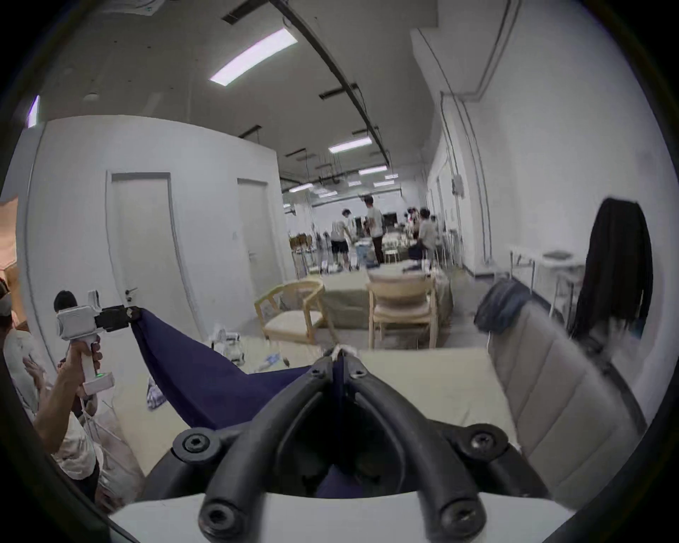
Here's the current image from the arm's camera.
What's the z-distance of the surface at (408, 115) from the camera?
286.9 centimeters from the camera.

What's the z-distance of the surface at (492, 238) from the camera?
196.7 centimeters from the camera.

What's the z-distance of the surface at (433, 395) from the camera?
65.4 centimeters from the camera.

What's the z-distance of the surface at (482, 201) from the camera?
202.8 centimeters from the camera.

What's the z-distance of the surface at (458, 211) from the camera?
274.7 centimeters from the camera.

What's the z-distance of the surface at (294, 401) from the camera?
6.9 centimeters from the camera.

